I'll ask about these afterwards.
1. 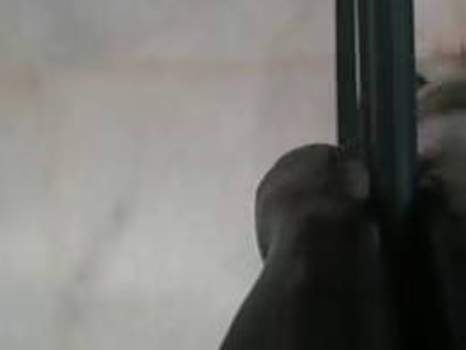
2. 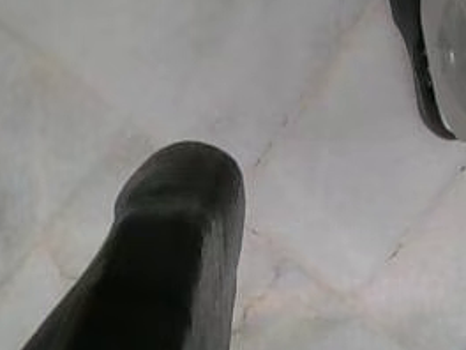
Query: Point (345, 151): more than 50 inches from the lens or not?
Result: nope
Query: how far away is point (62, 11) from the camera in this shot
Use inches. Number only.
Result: 24.4
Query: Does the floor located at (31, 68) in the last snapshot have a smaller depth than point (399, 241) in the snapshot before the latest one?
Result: nope
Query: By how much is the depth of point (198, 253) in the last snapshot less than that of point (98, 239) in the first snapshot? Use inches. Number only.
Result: 23.1
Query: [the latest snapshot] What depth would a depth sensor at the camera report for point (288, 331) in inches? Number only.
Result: 26.8
